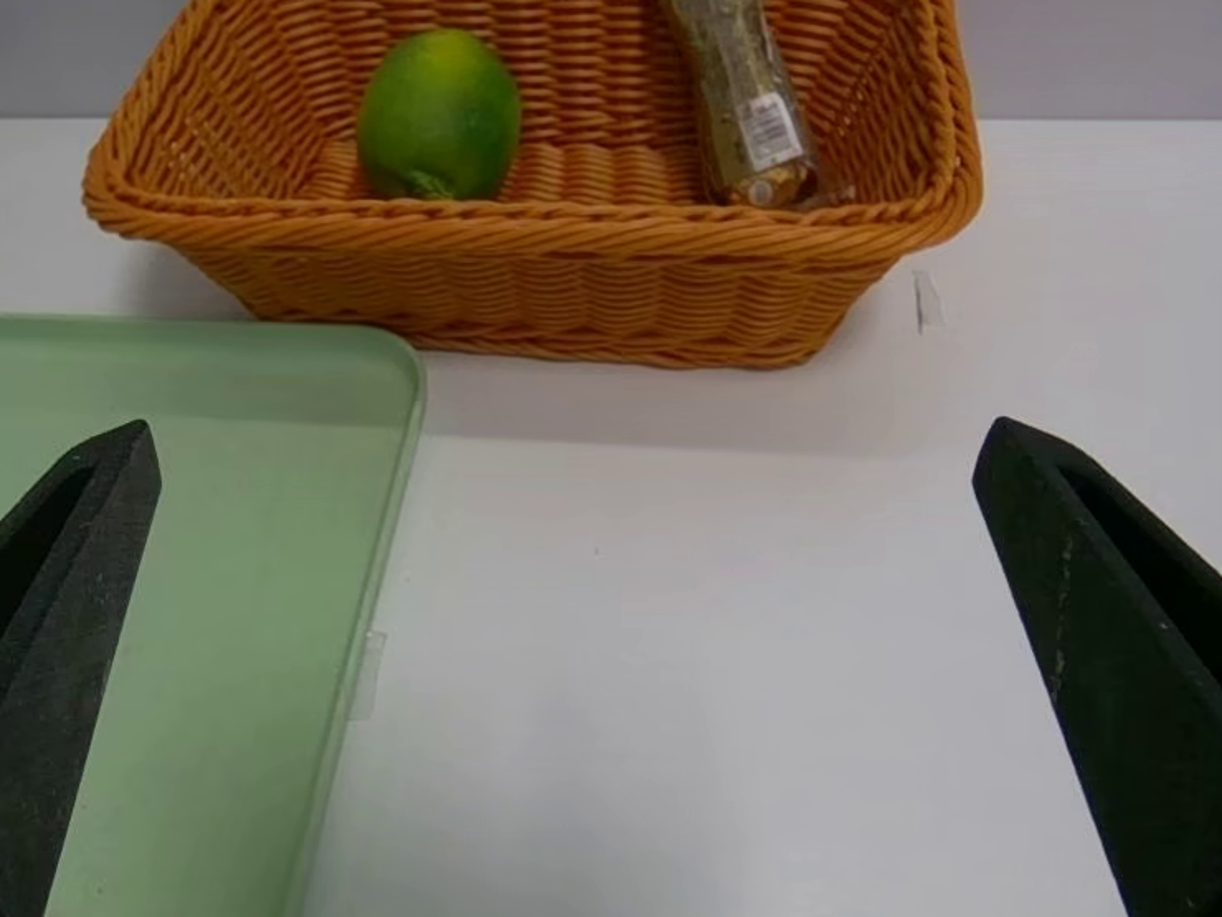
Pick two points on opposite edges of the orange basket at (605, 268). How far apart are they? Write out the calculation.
True span ≈ 29.4 cm
Opposite edges: (90, 159), (975, 145)
Apparent span = √((975 - 90)² + (159 - 145)²) = 885 px
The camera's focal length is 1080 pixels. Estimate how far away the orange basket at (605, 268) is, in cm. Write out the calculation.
Depth = focal length × true span / apparent span = 1080 × 29.4 / 885 = 35.9 cm
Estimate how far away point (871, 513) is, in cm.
35.8
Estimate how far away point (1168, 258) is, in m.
0.425
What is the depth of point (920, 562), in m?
0.345
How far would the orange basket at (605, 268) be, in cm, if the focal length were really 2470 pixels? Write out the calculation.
Depth = focal length × true span / apparent span = 2470 × 29.4 / 885 = 82.1 cm
